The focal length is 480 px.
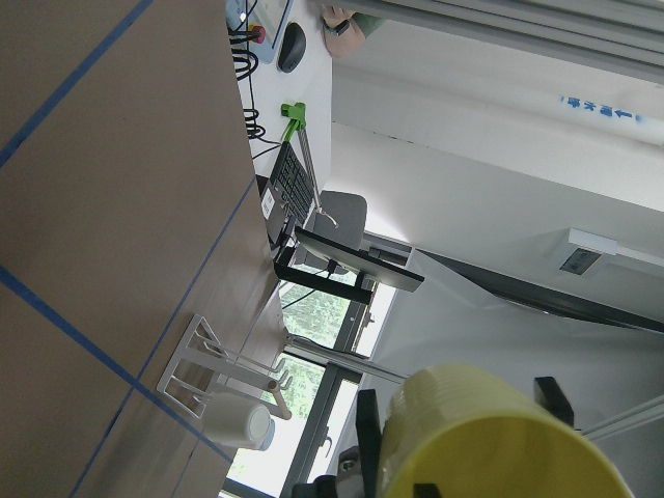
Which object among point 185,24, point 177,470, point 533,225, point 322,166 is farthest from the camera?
point 533,225

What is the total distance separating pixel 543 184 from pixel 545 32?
2.028m

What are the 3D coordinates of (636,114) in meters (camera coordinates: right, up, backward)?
(1.429, 0.645, -2.259)

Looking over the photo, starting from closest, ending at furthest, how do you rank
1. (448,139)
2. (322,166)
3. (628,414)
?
1. (628,414)
2. (322,166)
3. (448,139)

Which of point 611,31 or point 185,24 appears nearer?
point 611,31

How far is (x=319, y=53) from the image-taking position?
1316 mm

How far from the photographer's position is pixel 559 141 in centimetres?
238.0

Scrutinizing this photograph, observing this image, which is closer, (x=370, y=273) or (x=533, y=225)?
(x=370, y=273)

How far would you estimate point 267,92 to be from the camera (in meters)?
1.063

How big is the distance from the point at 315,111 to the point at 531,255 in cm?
186.6

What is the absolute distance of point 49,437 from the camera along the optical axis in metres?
0.515

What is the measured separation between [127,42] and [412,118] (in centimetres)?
214.4

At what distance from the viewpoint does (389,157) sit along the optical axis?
2525 millimetres

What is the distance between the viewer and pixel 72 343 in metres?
0.506

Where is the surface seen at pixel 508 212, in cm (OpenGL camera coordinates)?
(93.4, 21.0, -255.5)

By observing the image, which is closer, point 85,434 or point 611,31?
point 611,31

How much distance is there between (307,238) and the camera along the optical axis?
1.120 metres

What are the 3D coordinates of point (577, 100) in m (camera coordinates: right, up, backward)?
(1.168, 0.724, -2.297)

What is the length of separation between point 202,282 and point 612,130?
2.266m

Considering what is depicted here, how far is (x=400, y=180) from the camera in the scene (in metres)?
2.644

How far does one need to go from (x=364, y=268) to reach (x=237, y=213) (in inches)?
17.40

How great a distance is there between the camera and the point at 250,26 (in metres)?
0.819

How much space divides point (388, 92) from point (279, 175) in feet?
4.859
